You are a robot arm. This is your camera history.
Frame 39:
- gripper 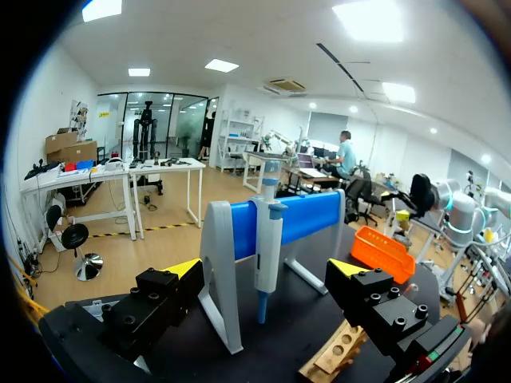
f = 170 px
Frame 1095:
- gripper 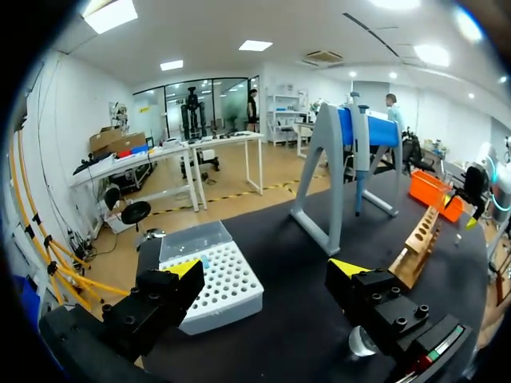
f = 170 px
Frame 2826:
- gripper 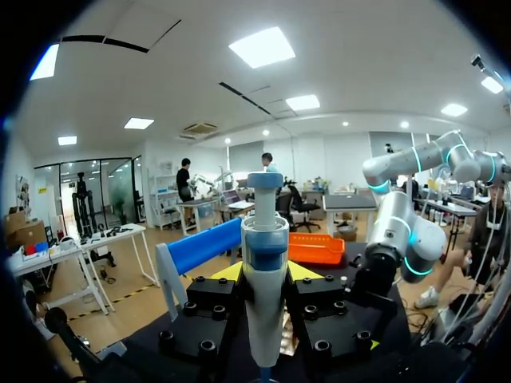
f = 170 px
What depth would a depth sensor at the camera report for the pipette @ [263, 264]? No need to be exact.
8 cm

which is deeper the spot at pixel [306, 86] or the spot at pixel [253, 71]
The spot at pixel [306, 86]

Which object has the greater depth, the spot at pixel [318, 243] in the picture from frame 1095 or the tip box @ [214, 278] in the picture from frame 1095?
The spot at pixel [318, 243] in the picture from frame 1095

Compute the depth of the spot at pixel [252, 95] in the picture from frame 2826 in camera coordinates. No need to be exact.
260 cm

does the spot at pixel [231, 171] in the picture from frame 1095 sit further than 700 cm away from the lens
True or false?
False

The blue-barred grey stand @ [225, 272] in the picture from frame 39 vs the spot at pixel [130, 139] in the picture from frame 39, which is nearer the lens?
The blue-barred grey stand @ [225, 272] in the picture from frame 39

